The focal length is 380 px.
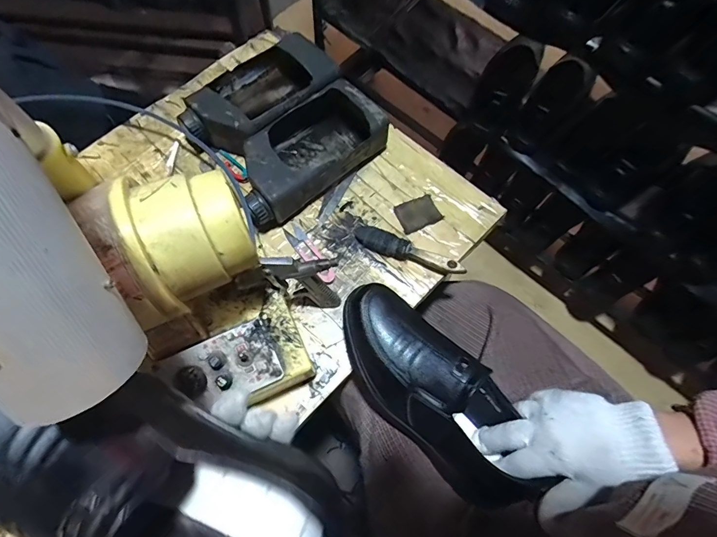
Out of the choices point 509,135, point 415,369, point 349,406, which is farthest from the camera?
point 509,135

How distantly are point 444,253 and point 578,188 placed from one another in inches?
15.34

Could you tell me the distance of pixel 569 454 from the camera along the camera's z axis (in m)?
0.335

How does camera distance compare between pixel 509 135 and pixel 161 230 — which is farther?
pixel 509 135

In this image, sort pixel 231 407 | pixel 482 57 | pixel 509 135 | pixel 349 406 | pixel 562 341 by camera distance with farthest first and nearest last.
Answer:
1. pixel 482 57
2. pixel 509 135
3. pixel 562 341
4. pixel 349 406
5. pixel 231 407

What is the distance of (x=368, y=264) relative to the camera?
0.502 metres

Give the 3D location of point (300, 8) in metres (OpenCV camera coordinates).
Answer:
(-0.211, -0.939, 1.390)

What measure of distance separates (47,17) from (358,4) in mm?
852

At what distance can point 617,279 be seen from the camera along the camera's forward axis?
82.3cm

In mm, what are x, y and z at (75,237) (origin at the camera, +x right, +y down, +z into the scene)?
(-124, -14, 164)

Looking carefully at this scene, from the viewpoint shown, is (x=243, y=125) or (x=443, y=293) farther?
(x=443, y=293)

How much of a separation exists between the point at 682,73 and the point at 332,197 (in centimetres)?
50.3

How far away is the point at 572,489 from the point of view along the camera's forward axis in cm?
33.9

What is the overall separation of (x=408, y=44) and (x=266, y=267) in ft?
2.364

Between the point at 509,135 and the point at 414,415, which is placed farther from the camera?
the point at 509,135

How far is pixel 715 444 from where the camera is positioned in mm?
310

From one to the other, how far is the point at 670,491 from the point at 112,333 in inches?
13.61

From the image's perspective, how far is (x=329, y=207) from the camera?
53.6 centimetres

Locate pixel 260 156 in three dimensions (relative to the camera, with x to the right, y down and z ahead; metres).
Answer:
(-0.126, -0.142, 0.486)

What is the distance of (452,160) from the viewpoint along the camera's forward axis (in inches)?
42.11

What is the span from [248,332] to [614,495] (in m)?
0.339

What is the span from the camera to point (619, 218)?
0.726 m

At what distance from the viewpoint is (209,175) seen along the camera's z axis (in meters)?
0.313
